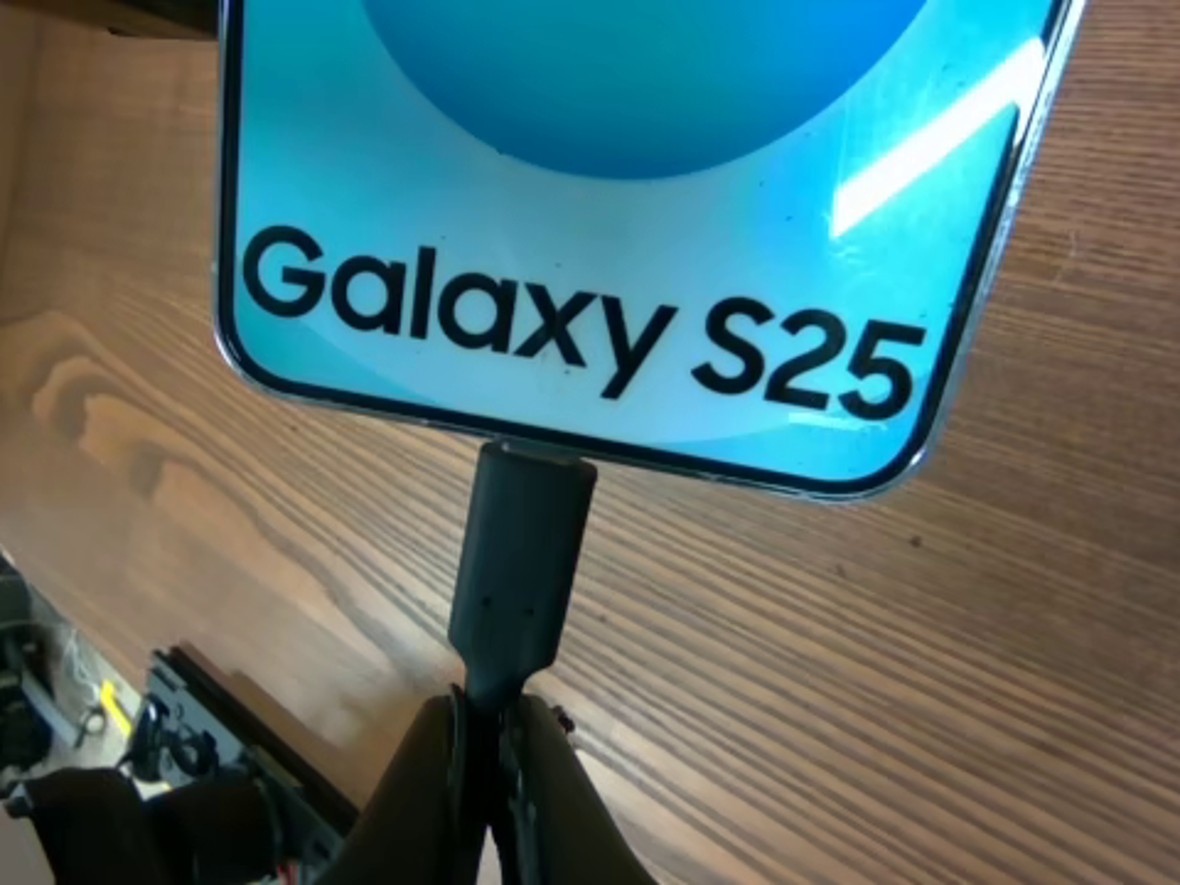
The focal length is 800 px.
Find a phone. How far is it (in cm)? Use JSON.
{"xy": [618, 222], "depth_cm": 7.0}
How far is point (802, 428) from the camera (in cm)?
7.1
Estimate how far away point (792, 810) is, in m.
0.30
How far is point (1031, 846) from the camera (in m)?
0.26
